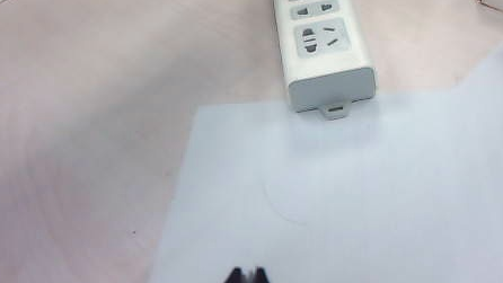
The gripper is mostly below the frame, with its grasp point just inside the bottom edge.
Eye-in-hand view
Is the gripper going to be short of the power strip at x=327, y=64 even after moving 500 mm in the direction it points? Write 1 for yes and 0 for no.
0

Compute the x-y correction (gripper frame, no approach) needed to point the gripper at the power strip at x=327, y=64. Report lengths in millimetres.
The gripper should go 24 mm right and 78 mm down.

